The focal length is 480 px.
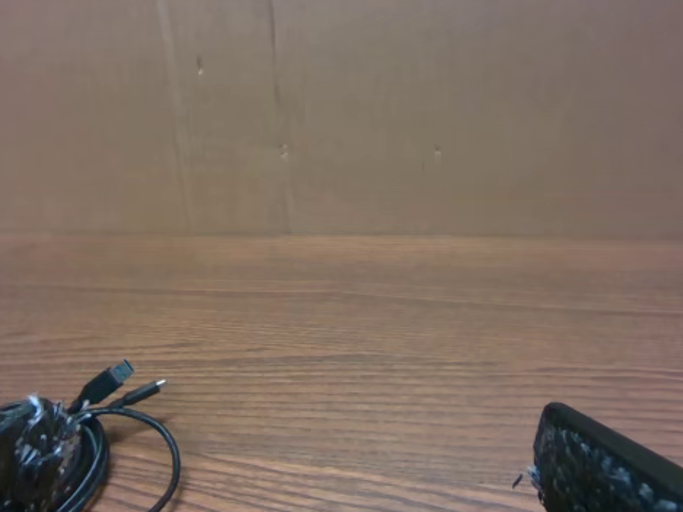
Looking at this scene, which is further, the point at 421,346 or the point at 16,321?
the point at 16,321

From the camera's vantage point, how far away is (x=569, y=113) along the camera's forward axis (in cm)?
54.7

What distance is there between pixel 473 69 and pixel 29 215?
66.7cm

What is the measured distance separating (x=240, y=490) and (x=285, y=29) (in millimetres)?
482

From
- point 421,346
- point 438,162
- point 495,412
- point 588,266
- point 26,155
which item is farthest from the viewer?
point 26,155

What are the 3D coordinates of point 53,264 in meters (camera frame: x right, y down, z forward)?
(-0.383, 0.012, 0.600)

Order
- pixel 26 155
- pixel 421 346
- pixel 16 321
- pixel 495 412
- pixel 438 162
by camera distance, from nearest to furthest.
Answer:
pixel 495 412 < pixel 421 346 < pixel 16 321 < pixel 438 162 < pixel 26 155

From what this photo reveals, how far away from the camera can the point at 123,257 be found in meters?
0.609

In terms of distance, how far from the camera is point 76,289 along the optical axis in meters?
0.534

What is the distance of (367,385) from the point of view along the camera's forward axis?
37.4cm

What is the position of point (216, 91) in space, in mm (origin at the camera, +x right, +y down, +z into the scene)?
(-158, -208, 584)

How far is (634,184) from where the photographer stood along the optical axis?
57.2 cm

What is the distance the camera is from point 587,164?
1.863 feet

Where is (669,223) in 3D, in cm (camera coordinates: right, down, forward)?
(38.5, -3.8, 58.5)

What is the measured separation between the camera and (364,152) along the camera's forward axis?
0.595m

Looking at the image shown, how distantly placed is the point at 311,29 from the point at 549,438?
0.543 m

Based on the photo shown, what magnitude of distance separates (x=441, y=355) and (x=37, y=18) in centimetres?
63.3

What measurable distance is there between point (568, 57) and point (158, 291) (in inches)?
20.37

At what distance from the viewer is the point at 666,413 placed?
1.119 ft

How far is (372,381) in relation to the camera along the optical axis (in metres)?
0.379

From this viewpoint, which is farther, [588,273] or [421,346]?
[588,273]

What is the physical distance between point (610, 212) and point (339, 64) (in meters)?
0.368

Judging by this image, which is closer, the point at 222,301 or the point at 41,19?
the point at 222,301
